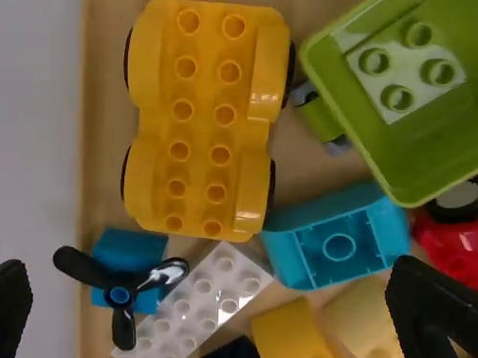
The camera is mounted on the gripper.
Up/down to aim the gripper at the black three-bladed propeller at column 121, row 295 (camera frame): Down.
end effector approach offset of the black three-bladed propeller at column 121, row 295: 6 cm.
the yellow brick at column 290, row 335 distance from fingertips: 11 cm.
the blue brick at column 129, row 245 forward separation from the jaw tips along the gripper's axis: 7 cm.
EE-frame vertical error the long white brick at column 209, row 297: Down: 8 cm.
